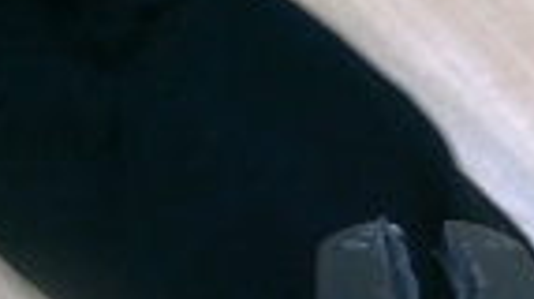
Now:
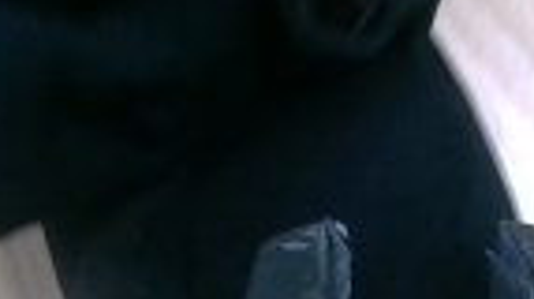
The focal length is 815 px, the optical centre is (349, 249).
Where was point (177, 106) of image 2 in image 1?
moved
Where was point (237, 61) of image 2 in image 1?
moved
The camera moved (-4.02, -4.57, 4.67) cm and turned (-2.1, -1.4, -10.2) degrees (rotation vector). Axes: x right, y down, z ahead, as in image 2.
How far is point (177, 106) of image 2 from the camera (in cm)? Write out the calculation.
Same point in image 1: it moved, so can't triangulate
Depth ≈ 10.9 cm
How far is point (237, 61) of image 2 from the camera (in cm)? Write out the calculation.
Same point in image 1: it moved, so can't triangulate
Depth ≈ 9.7 cm
